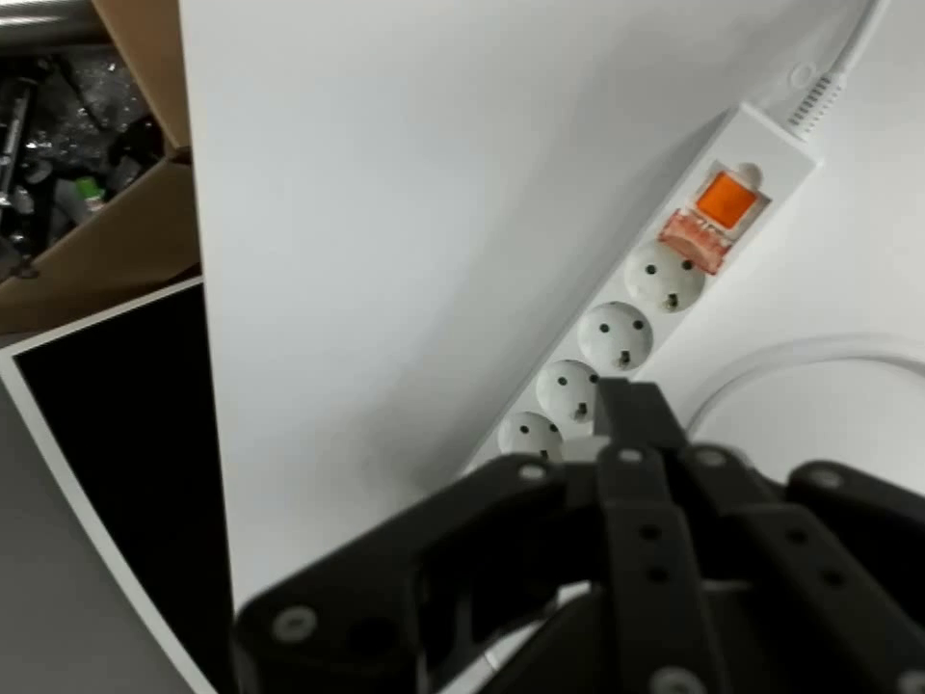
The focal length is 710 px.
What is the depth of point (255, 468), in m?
0.546
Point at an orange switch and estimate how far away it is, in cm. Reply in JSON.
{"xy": [726, 200], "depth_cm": 33.6}
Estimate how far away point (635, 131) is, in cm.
37.4
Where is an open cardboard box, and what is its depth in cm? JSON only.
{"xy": [116, 240], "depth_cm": 91.9}
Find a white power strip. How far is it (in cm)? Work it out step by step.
Pixel: (612, 336)
Edge pixels: (605, 282), (668, 335)
Size in the image = sqrt((668 - 605)**2 + (335 - 282)**2) = 82 px
True size ~ 4.3 cm
Distance from the camera = focal length * true size / size in the image = 710 * 4.3 / 82 = 37.2 cm
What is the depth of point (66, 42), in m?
0.792
